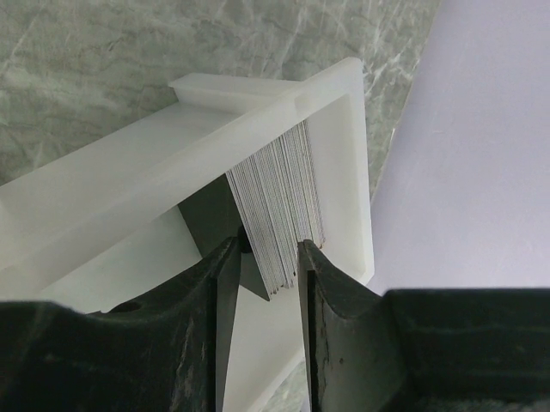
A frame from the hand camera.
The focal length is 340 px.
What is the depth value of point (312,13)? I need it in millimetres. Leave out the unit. 205
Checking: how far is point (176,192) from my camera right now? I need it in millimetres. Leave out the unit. 85
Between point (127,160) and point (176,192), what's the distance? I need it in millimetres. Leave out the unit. 40
